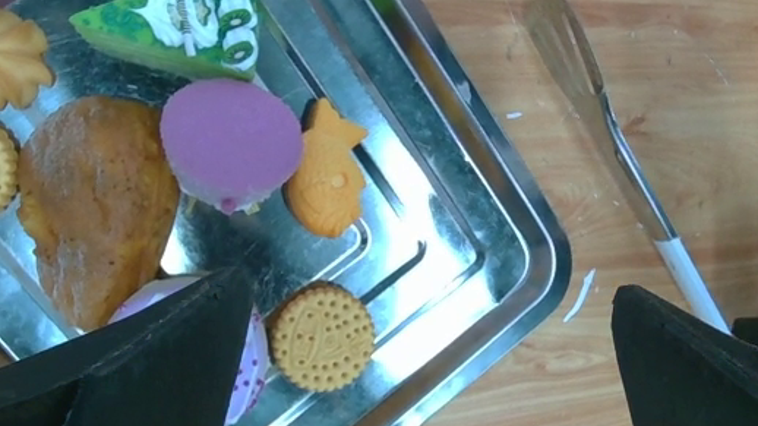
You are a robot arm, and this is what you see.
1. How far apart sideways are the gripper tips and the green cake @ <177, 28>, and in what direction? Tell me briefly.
It's 4.0 inches left.
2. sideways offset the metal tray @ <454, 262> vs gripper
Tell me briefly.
0.4 inches right.
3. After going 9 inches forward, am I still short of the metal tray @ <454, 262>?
no
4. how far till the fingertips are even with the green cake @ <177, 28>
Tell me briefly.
The green cake @ <177, 28>: 5.1 inches.
